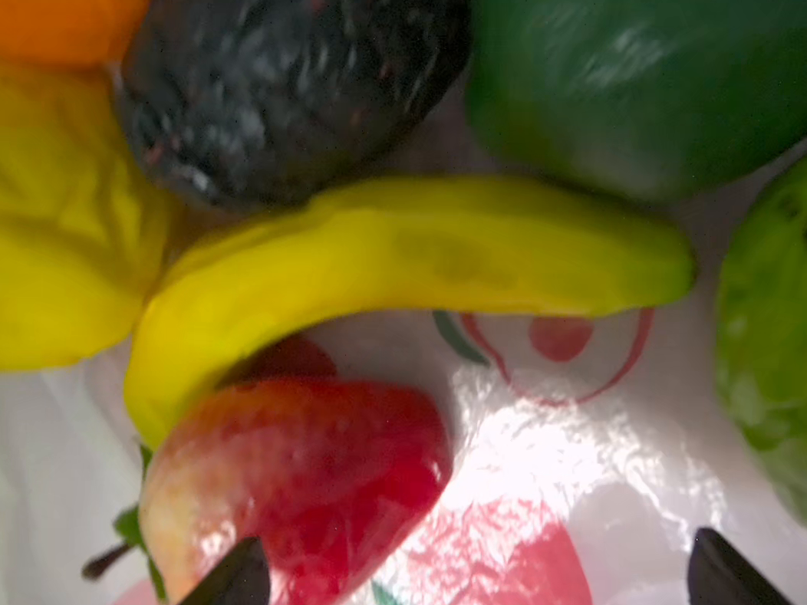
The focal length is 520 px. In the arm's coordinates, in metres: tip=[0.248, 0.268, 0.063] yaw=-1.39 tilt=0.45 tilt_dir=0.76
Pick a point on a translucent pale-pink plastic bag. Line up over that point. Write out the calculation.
Translucent pale-pink plastic bag: pixel (518, 442)
Where the gripper would land: (511, 434)
Error right in the picture ≈ 0.003 m
Error up in the picture ≈ -0.003 m
Picture right, in the arm's axes = (cos(yaw), sin(yaw)) = (cos(-1.39), sin(-1.39)) = (0.180, -0.984)
Picture up, in the arm's axes = (-sin(yaw), cos(yaw)) = (0.984, 0.180)
Move = error right × picture right + error up × picture up = 0.003 × (0.180, -0.984) + (-0.003) × (0.984, 0.180) = (-0.002, -0.003) m
Goal = tip + move = (0.248, 0.268) + (-0.002, -0.003) = (0.246, 0.265) m
Distance to move = √((-0.002)² + (-0.003)²) = 0.004 m
Lined up to begin with (within 0.02 m)? 0.004 < 0.02, so yes
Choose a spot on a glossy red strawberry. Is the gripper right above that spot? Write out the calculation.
Glossy red strawberry: pixel (304, 466)
Where the gripper would land: (511, 434)
Error right in the picture ≈ -0.038 m
Error up in the picture ≈ 0.006 m, after correcting for the viewing angle (in raw pixels, the point is below the landing spot)
Picture right, in the arm's axes = (cos(yaw), sin(yaw)) = (cos(-1.39), sin(-1.39)) = (0.180, -0.984)
Picture up, in the arm's axes = (-sin(yaw), cos(yaw)) = (0.984, 0.180)
Move = error right × picture right + error up × picture up = -0.038 × (0.180, -0.984) + 0.006 × (0.984, 0.180) = (-0.001, 0.038) m
Goal = tip + move = (0.248, 0.268) + (-0.001, 0.038) = (0.247, 0.306) m
Distance to move = √((-0.001)² + 0.038²) = 0.038 m
Lined up (within 0.02 m)? 0.038 ≥ 0.02, so no
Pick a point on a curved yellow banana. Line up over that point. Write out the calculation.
Curved yellow banana: pixel (398, 259)
Where the gripper would land: (511, 434)
Error right in the picture ≈ -0.017 m
Error up in the picture ≈ 0.048 m
Picture right, in the arm's axes = (cos(yaw), sin(yaw)) = (cos(-1.39), sin(-1.39)) = (0.180, -0.984)
Picture up, in the arm's axes = (-sin(yaw), cos(yaw)) = (0.984, 0.180)
Move = error right × picture right + error up × picture up = -0.017 × (0.180, -0.984) + 0.048 × (0.984, 0.180) = (0.044, 0.025) m
Goal = tip + move = (0.248, 0.268) + (0.044, 0.025) = (0.292, 0.293) m
Distance to move = √(0.044² + 0.025²) = 0.051 m
Lined up to begin with (within 0.02 m)? 0.051 ≥ 0.02, so no
